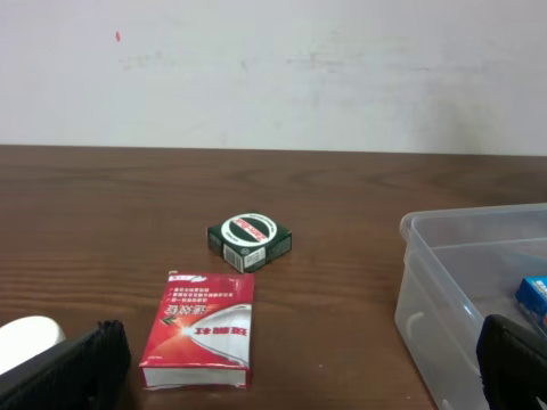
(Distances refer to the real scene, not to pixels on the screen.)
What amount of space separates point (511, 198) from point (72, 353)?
56.3cm

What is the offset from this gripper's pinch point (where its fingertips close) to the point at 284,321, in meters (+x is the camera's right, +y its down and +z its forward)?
(0.005, 0.064, 0.217)

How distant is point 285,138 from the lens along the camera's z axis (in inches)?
24.00

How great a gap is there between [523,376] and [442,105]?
1.918 feet

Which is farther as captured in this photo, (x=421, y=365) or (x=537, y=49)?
(x=537, y=49)

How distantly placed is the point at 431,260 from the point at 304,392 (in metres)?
0.127

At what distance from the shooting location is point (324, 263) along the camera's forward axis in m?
0.376

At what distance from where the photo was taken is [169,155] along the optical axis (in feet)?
1.946

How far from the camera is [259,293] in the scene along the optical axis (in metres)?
0.340

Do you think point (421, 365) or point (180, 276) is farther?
point (180, 276)

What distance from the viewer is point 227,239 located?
0.365 m

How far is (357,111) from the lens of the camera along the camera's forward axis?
1.921 feet

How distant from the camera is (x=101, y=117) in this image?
0.596m

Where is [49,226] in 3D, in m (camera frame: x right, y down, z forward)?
(-0.248, 0.024, 0.425)

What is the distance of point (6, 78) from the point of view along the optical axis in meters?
0.568

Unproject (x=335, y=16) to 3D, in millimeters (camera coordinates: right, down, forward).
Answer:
(89, -267, 518)

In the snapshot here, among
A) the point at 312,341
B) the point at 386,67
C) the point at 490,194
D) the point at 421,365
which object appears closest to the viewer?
the point at 421,365

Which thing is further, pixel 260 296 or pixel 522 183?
pixel 522 183

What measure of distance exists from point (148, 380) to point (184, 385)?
0.023 meters

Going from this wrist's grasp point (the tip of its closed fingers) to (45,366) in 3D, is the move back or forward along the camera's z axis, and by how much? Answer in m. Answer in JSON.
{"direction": "back", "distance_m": 0.024}

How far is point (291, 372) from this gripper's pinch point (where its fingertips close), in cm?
19.8

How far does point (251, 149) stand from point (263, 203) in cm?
17.1

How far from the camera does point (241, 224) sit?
0.382 metres

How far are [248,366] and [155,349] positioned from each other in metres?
0.065

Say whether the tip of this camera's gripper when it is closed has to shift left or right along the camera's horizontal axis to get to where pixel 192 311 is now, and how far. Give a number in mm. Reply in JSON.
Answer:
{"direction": "left", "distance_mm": 65}

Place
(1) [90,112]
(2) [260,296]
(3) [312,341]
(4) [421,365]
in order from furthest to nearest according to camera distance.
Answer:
(1) [90,112], (2) [260,296], (3) [312,341], (4) [421,365]

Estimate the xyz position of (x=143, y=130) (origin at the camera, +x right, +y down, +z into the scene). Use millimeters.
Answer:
(-208, -120, 606)
